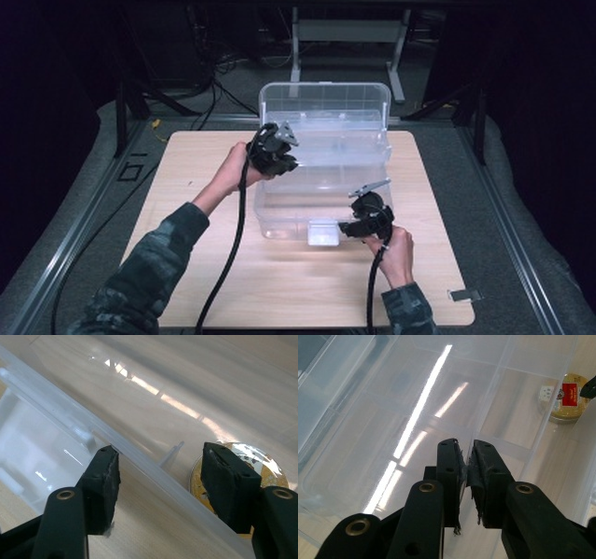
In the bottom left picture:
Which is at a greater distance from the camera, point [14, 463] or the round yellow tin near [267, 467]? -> point [14, 463]
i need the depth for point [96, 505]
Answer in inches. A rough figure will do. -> Point [96, 505] sits about 3 inches away.
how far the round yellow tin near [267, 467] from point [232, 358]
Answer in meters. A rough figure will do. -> They're about 0.13 meters apart.
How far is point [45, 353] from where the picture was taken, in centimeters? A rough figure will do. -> Its depth is about 22 centimeters.
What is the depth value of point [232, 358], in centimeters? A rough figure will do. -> Around 21 centimeters.
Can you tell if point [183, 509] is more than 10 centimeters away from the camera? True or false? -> True
